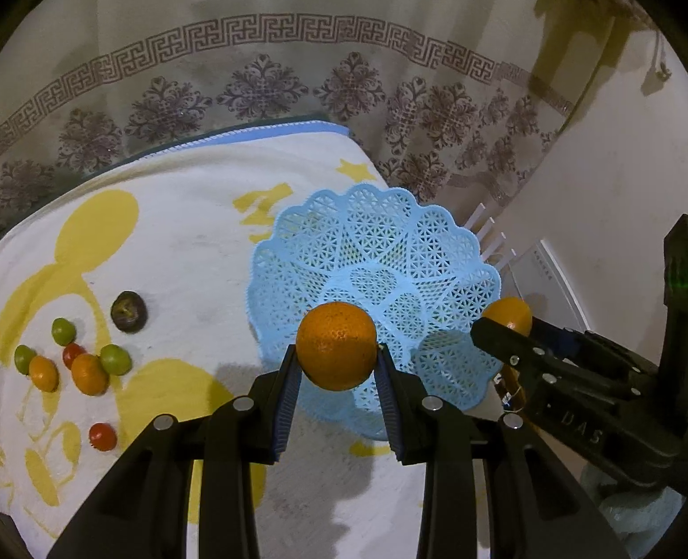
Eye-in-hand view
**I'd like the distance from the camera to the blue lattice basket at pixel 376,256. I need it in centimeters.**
27.3 centimeters

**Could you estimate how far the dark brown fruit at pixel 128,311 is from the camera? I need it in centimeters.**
18.7 centimeters

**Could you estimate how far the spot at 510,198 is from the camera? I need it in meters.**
0.771 meters

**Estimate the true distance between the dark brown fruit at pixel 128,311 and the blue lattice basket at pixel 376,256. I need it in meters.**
0.245 meters

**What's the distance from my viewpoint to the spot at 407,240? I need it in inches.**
10.6 inches

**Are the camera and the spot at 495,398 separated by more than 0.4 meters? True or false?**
False

